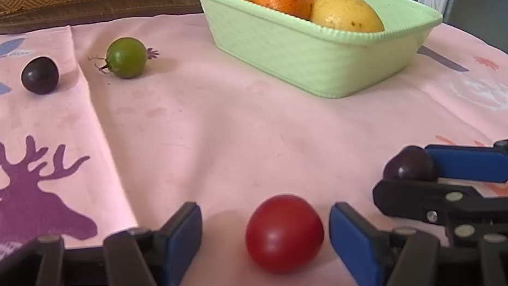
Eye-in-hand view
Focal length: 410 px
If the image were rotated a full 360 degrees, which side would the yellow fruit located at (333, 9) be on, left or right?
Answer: Right
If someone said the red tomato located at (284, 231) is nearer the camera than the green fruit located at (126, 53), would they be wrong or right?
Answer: Right
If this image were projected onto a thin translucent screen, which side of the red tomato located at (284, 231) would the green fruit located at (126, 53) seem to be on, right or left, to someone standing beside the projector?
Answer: Left
